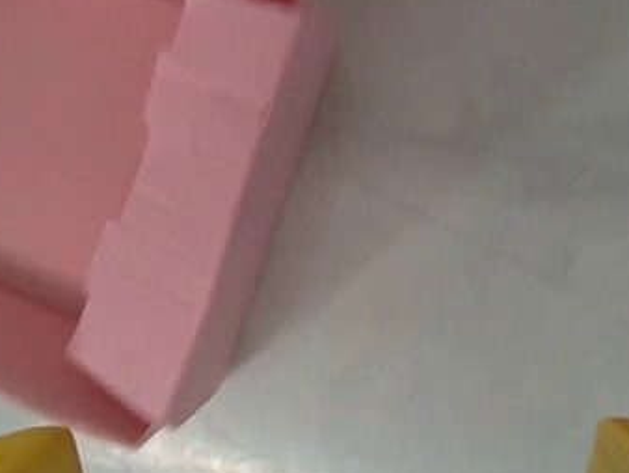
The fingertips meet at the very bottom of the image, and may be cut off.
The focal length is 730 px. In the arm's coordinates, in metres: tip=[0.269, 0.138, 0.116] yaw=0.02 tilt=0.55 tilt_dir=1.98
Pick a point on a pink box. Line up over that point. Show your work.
Pink box: at (34, 56)
Spot straight below the gripper: (419, 337)
Offset right in the picture ~ -0.116 m
Offset up in the picture ~ 0.082 m
Picture right, in the arm's axes = (cos(yaw), sin(yaw)) = (cos(0.02), sin(0.02)) = (1.000, 0.020)
Picture up, in the arm's axes = (-sin(yaw), cos(yaw)) = (-0.020, 1.000)
Move = offset right * picture right + offset up * picture up = -0.116 * (1.000, 0.020) + 0.082 * (-0.020, 1.000) = (-0.118, 0.080) m
Goal = tip + move = (0.269, 0.138) + (-0.118, 0.080) = (0.151, 0.218) m
Length of the move = sqrt((-0.118)**2 + 0.080**2) = 0.143 m
Lined up before moving (within 0.02 m)? 0.143 >= 0.02, so no
